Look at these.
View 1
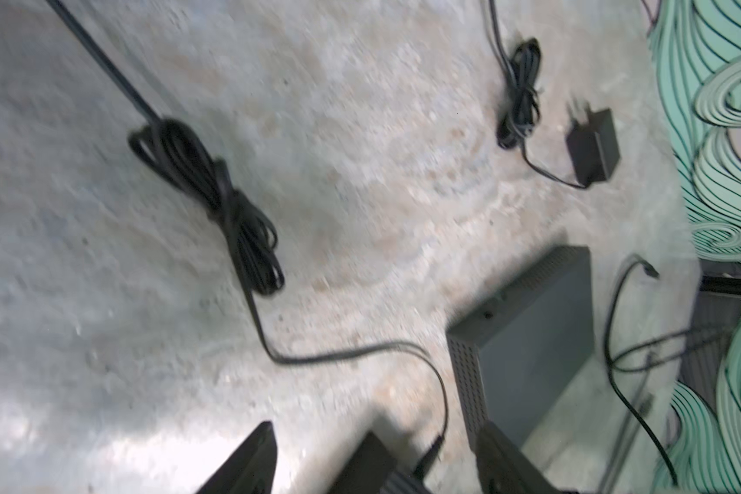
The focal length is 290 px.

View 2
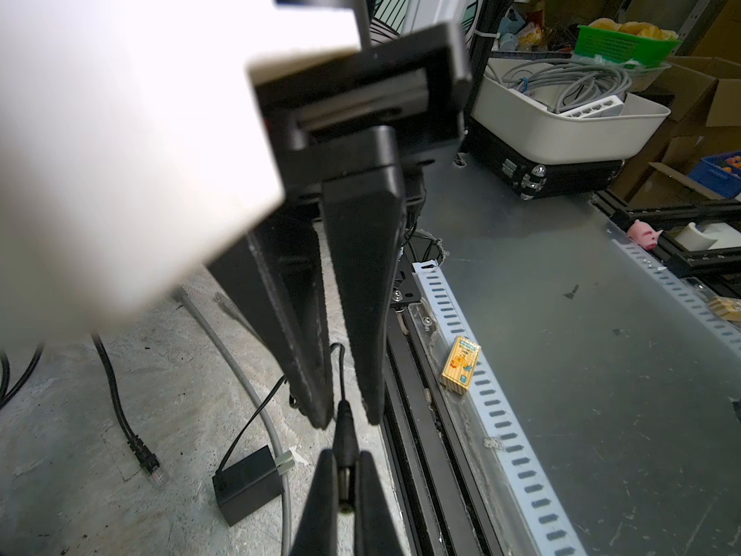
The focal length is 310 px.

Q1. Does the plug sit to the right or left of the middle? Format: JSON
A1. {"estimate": "left"}

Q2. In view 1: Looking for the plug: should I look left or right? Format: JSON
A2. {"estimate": "right"}

